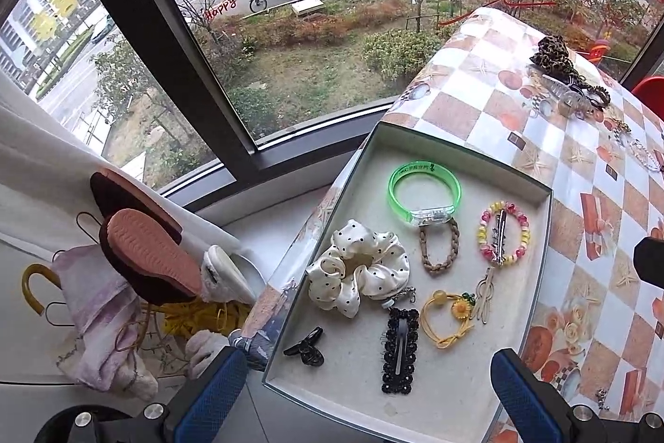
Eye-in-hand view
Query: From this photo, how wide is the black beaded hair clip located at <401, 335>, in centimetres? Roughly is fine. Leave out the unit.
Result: 3
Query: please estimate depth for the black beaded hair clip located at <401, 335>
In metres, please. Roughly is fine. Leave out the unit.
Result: 0.26
